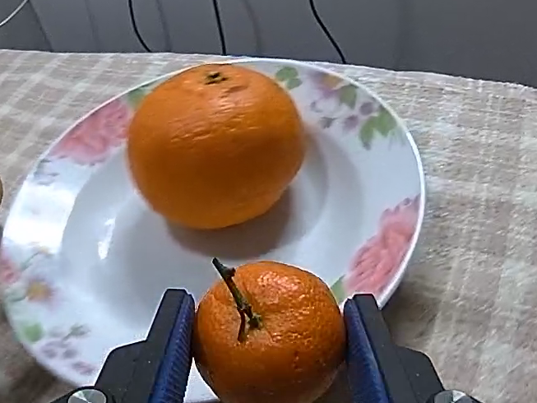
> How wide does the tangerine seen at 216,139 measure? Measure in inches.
around 2.8 inches
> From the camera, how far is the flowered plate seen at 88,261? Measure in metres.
around 0.215 metres
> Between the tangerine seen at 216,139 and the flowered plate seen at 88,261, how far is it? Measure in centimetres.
around 8.5 centimetres
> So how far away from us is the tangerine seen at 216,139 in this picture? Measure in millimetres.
around 185 millimetres
